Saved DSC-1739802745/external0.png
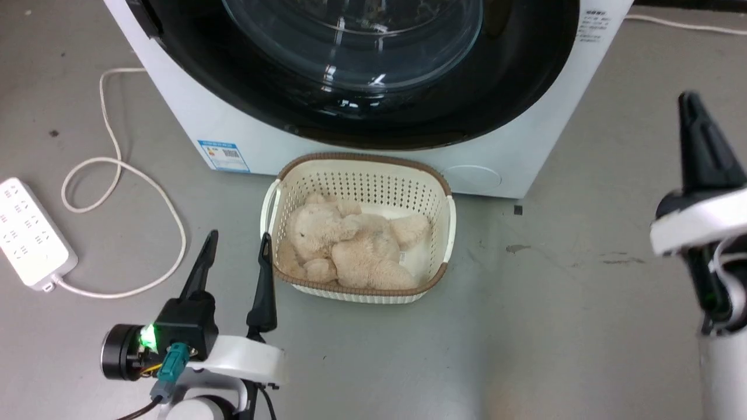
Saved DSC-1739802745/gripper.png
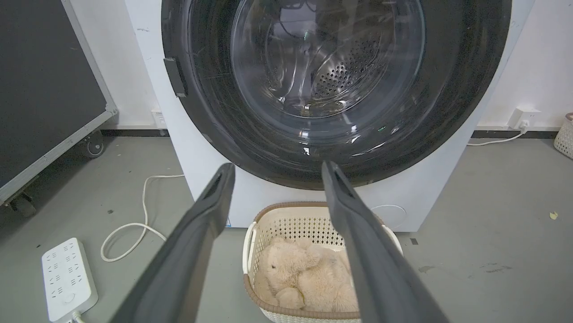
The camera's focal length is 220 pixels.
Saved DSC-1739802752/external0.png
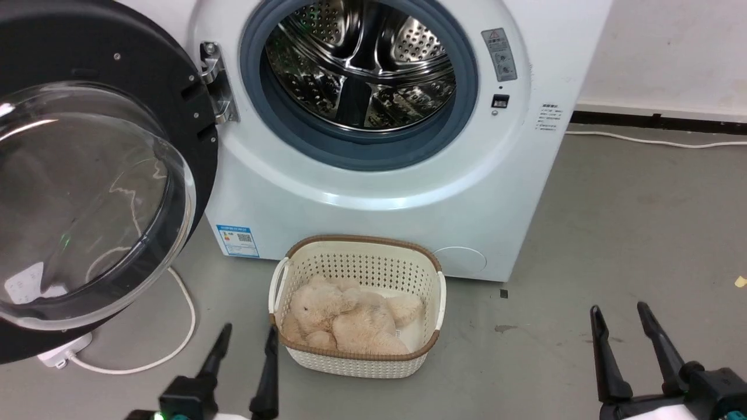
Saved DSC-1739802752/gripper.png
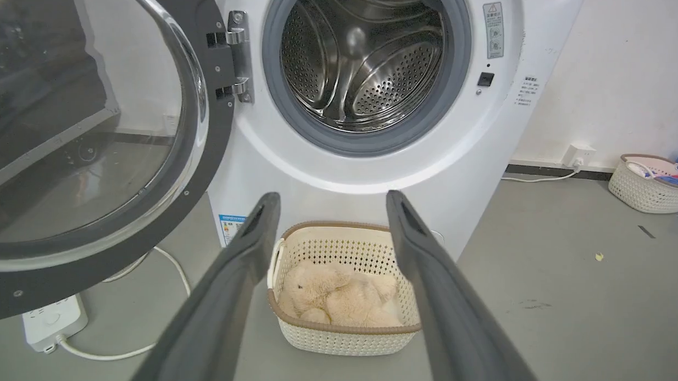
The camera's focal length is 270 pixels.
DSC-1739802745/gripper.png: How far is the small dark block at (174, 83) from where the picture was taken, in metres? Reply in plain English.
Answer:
Measured from the camera, the small dark block at (174, 83) is 0.342 meters away.
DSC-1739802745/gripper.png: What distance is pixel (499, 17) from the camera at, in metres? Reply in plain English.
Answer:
Measured from the camera, pixel (499, 17) is 0.260 meters away.
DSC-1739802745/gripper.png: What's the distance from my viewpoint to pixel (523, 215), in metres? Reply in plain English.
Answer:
The scene depth at pixel (523, 215) is 0.663 meters.
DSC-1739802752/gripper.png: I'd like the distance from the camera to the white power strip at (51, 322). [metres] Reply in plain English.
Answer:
The white power strip at (51, 322) is at a depth of 0.508 meters.
